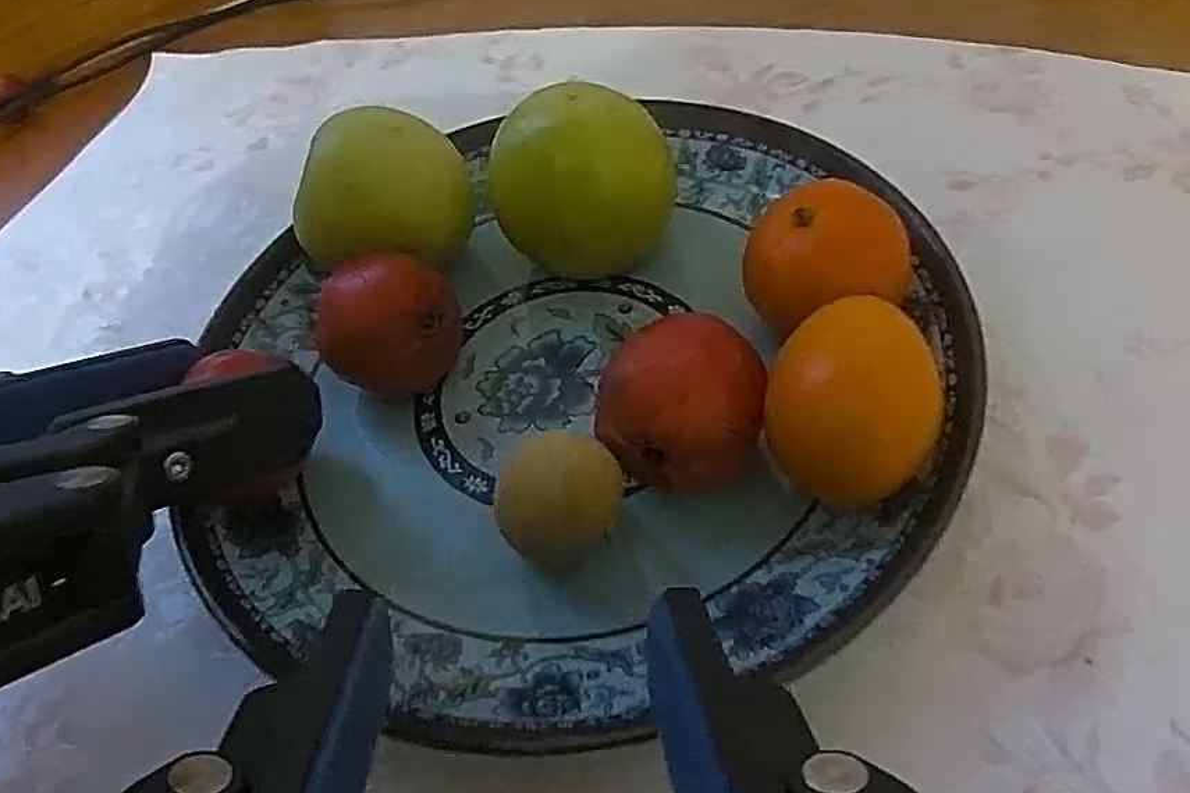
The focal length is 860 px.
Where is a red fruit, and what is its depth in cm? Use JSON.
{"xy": [679, 391], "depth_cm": 14.6}
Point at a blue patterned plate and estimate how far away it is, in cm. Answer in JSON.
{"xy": [510, 661], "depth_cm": 14.5}
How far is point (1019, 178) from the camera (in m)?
0.206
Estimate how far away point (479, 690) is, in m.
0.139
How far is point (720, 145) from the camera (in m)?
0.216
